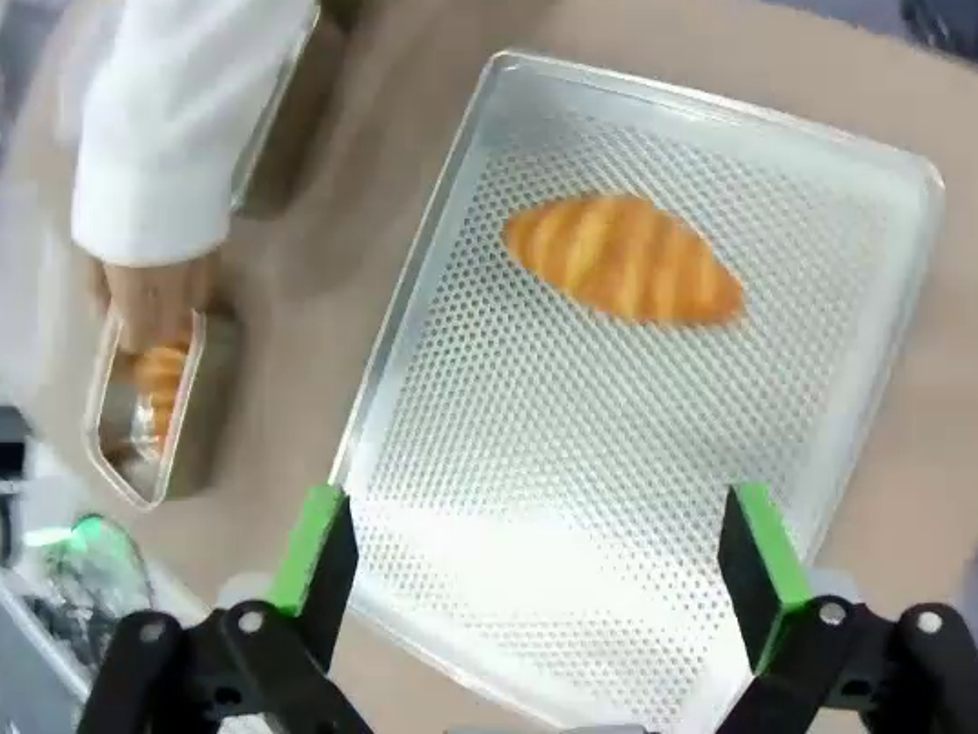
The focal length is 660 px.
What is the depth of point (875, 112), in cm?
35.3
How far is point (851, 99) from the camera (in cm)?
35.8
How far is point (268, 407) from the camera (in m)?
0.49
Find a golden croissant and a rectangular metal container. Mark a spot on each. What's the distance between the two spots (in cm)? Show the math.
Golden croissant: at (620, 255), depth ~ 34.7 cm
Rectangular metal container: at (543, 452), depth ~ 40.3 cm
Gap in the image plane ~ 12.4 cm
Depth gap = 40.3 - 34.7 = 5.6 cm
Distance = sqrt(gap in the image plane**2 + depth gap**2) = sqrt(12.4**2 + 5.6**2) = 13.6 cm
